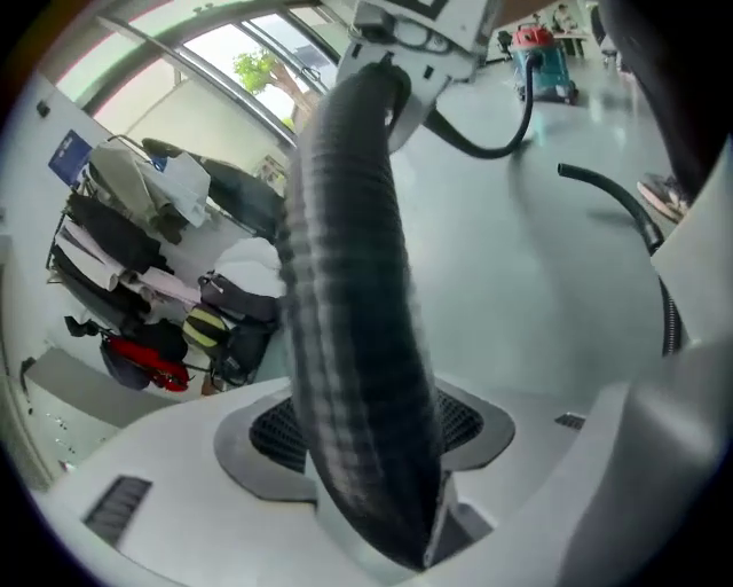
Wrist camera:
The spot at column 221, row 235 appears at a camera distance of 983 millimetres.
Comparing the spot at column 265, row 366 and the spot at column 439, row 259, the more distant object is the spot at column 265, row 366.
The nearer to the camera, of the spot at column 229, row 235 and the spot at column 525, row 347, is the spot at column 525, row 347.
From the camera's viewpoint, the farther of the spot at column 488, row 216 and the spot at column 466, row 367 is the spot at column 488, row 216.
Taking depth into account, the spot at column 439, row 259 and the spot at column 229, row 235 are 1352 millimetres apart.
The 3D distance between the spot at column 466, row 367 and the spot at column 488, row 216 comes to 388 millimetres.
